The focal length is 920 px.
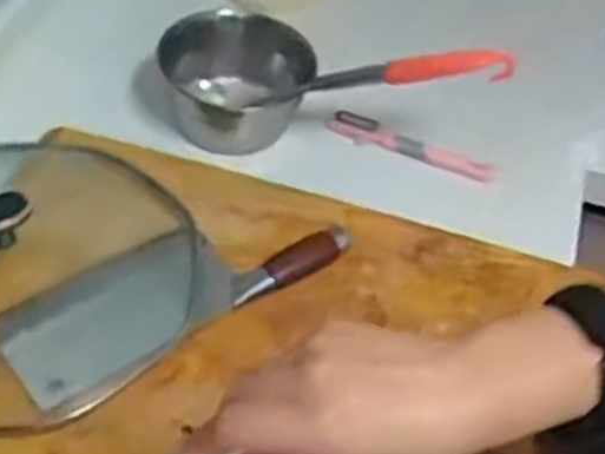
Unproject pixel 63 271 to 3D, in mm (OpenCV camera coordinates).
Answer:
(-200, 37, 756)

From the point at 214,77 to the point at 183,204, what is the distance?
0.179 m

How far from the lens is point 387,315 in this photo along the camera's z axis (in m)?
0.793

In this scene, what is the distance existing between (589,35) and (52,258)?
2.659 feet

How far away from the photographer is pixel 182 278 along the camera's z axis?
758 millimetres

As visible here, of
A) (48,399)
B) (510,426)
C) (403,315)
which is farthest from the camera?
(403,315)

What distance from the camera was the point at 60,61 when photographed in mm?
1011

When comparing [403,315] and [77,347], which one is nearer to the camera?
[77,347]

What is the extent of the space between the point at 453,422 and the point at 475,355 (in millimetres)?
33

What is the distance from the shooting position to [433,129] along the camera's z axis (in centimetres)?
110.8

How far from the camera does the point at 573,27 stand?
1229mm

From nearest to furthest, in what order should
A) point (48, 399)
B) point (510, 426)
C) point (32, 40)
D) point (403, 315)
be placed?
point (510, 426)
point (48, 399)
point (403, 315)
point (32, 40)

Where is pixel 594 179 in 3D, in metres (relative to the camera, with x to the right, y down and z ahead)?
(0.296, -0.047, 0.964)

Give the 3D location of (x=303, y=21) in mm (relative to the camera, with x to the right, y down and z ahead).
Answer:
(0, -242, 1103)

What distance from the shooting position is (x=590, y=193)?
98.0 cm

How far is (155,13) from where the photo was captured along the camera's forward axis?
1013mm

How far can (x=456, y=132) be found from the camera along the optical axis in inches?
44.13

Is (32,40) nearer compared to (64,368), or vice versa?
(64,368)

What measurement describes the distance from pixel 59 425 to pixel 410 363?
0.359 m

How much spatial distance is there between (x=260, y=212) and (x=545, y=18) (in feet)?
1.816

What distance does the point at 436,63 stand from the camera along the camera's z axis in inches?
33.18

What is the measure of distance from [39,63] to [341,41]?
36.2 cm

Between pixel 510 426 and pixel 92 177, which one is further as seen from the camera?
pixel 92 177
